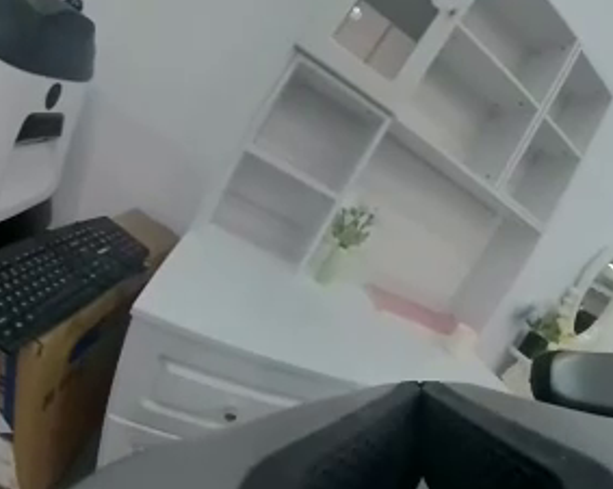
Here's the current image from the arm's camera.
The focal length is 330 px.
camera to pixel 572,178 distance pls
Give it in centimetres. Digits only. 85.3
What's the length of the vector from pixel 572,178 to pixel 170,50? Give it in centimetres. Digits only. 135.0
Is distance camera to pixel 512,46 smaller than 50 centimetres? No
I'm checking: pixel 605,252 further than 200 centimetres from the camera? No
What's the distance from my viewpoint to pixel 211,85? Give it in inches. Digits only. 35.8
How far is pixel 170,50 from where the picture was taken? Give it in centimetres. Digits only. 87.4
